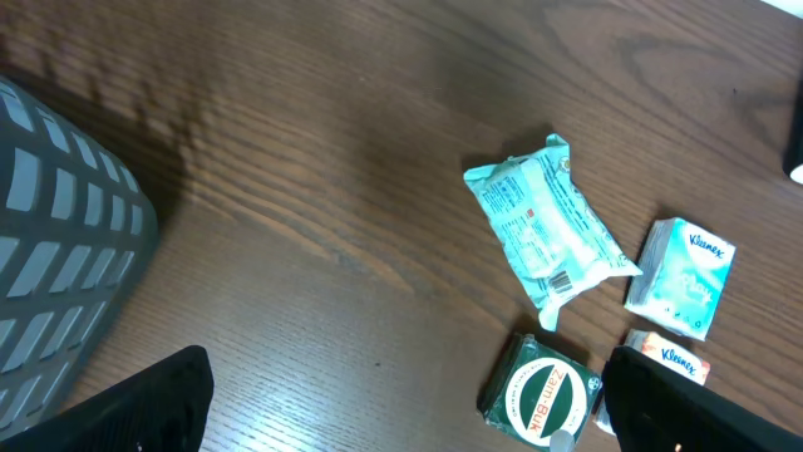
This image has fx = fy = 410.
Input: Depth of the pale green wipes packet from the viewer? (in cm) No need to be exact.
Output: 27
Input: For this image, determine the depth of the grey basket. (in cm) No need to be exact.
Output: 18
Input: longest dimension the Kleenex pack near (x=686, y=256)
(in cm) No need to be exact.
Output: 8
